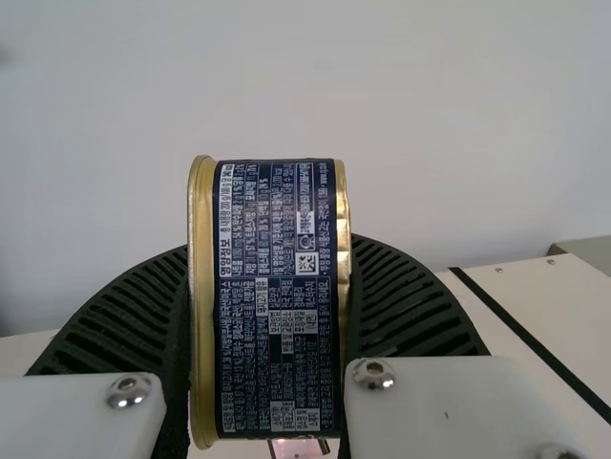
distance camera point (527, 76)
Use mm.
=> Its depth is about 565 mm.
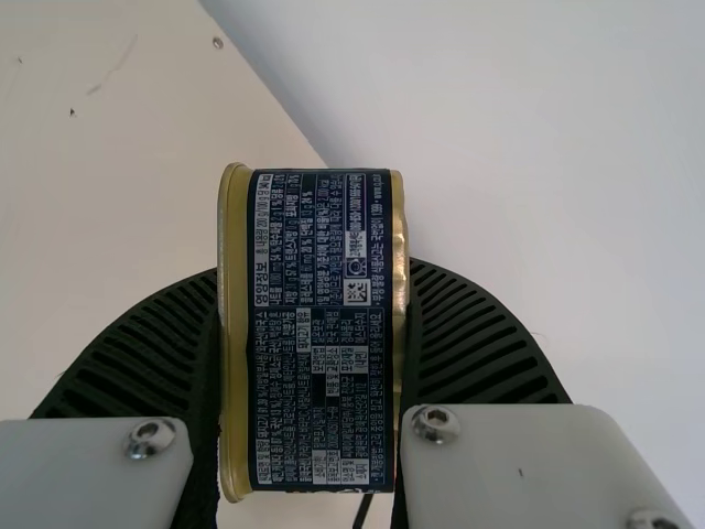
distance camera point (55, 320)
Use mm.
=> Its depth is about 398 mm.
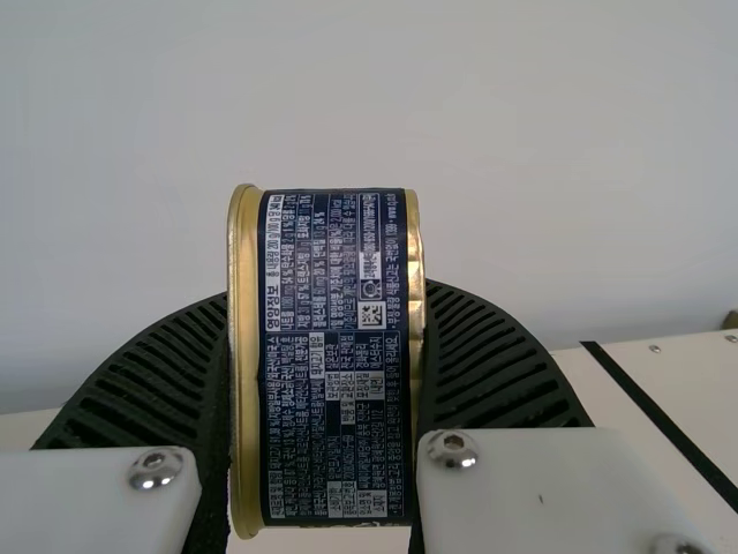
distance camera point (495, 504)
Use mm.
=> Its depth is about 58 mm.
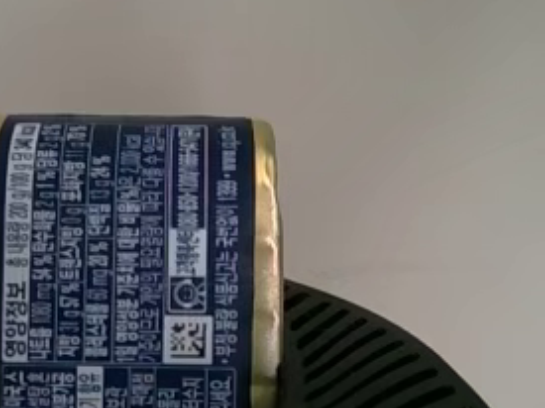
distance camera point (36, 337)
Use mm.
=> Its depth is about 100 mm.
